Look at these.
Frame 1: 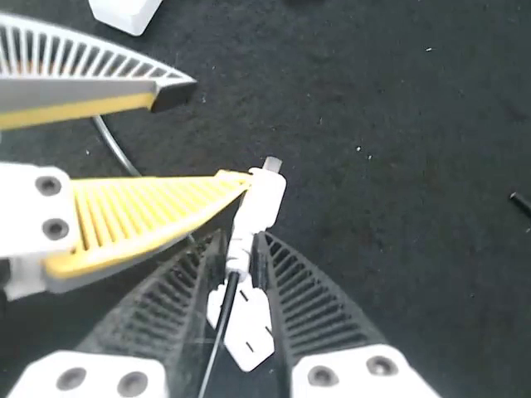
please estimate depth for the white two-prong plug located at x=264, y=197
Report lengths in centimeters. roughly 12.1 cm
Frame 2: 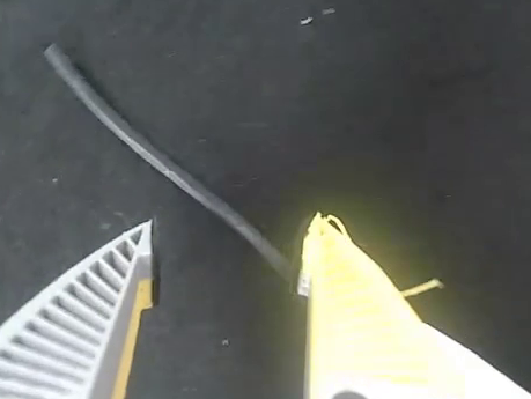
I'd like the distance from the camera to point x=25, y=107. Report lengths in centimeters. roughly 16.6 cm
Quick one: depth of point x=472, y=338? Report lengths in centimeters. roughly 17.4 cm
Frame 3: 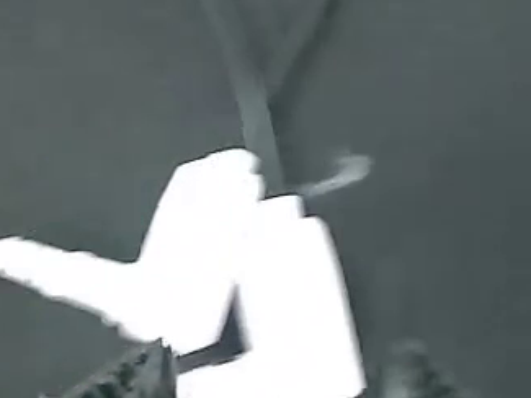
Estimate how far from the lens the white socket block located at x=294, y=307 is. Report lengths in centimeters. roughly 20.8 cm
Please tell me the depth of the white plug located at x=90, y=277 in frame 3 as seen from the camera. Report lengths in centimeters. roughly 20.6 cm
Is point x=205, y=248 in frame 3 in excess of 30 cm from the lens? no
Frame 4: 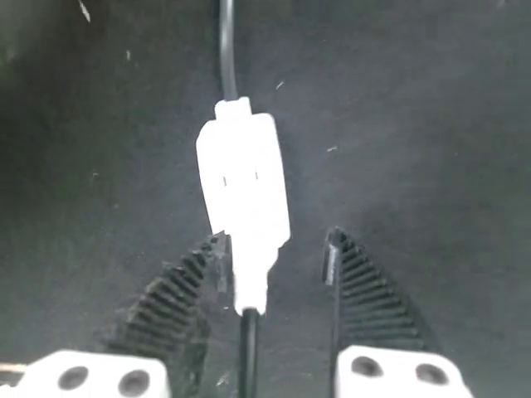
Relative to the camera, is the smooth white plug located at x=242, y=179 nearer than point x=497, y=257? yes
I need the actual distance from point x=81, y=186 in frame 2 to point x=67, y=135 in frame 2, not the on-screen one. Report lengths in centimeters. roughly 1.8 cm
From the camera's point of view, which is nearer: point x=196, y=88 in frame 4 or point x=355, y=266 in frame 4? point x=355, y=266 in frame 4
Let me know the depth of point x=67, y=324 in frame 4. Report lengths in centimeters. roughly 18.6 cm
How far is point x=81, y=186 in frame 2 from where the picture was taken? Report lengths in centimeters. roughly 16.5 cm
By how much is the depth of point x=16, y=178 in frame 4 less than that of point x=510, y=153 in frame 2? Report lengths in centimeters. 2.9 cm
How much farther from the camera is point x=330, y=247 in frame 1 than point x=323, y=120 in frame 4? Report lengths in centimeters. 7.3 cm
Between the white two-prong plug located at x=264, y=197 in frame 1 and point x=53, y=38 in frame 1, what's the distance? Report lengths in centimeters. roughly 7.6 cm
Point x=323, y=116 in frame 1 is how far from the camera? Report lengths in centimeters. roughly 23.4 cm
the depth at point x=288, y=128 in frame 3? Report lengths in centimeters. roughly 22.1 cm
